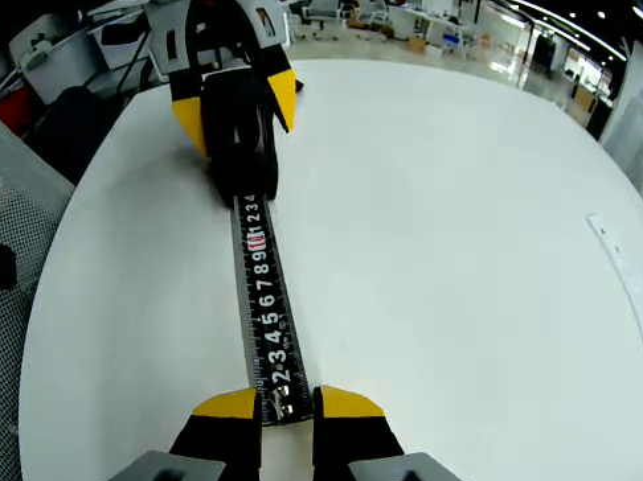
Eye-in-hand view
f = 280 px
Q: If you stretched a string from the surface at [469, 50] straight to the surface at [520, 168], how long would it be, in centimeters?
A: 481.8 cm.
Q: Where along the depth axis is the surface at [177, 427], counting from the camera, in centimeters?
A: 10.6 cm.
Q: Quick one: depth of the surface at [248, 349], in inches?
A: 5.4 in.
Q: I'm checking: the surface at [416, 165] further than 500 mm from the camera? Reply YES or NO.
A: NO.
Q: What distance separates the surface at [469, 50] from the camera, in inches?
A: 130.3 in.
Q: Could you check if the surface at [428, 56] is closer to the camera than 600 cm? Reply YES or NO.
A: YES.
